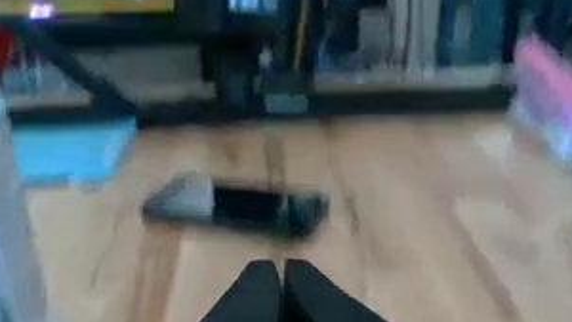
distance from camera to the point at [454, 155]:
652 mm
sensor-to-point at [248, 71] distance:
736 mm
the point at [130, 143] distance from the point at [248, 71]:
162 mm
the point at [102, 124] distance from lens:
764 mm
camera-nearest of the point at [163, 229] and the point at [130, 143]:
the point at [163, 229]
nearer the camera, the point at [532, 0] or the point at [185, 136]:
the point at [185, 136]
